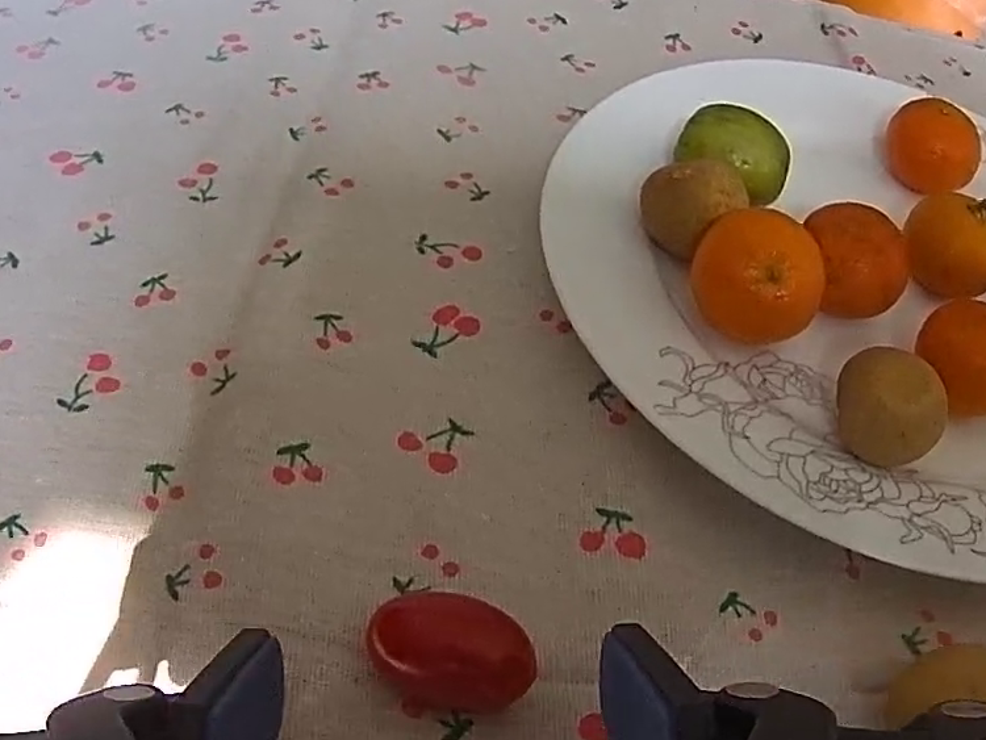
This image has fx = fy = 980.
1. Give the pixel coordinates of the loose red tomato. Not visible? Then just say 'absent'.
(x=451, y=651)
